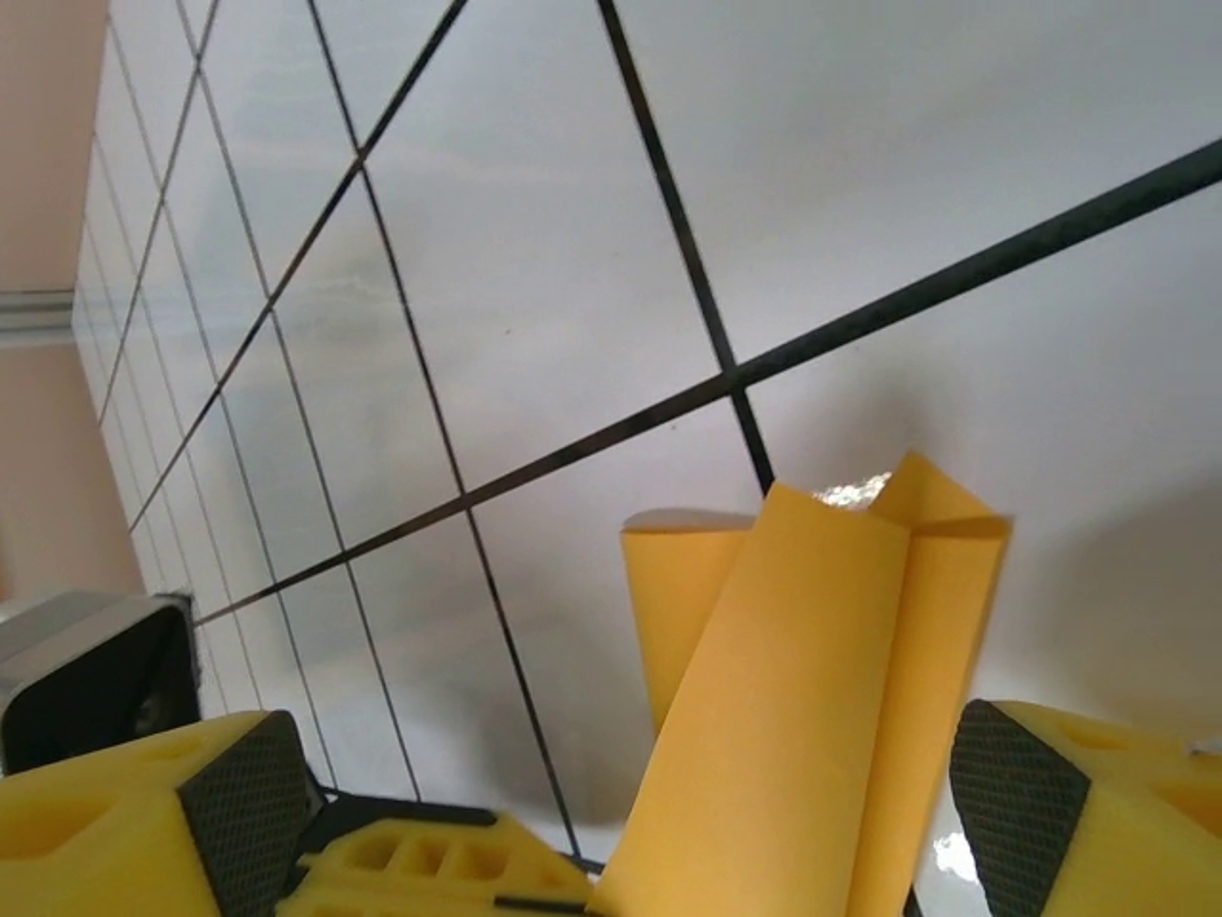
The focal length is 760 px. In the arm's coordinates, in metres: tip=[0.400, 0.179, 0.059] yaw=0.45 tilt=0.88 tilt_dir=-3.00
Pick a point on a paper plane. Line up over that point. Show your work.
Paper plane: at (821, 726)
Spot straight below the gripper: (785, 661)
Gap right in the picture ≈ 0.005 m
Gap up in the picture ≈ -0.009 m
Picture right, in the arm's axes = (cos(yaw), sin(yaw)) = (cos(0.45), sin(0.45)) = (0.900, 0.435)
Picture up, in the arm's axes = (-sin(yaw), cos(yaw)) = (-0.435, 0.900)
Move = gap right · picture right + gap up · picture up = 0.005 · (0.900, 0.435) + (-0.009) · (-0.435, 0.900) = (0.008, -0.006) m
Goal = tip + move = (0.400, 0.179) + (0.008, -0.006) = (0.408, 0.173) m
Distance to move = √(0.008² + (-0.006)²) = 0.010 m
Lined up before the move (within 0.02 m)? 0.010 < 0.02, so yes
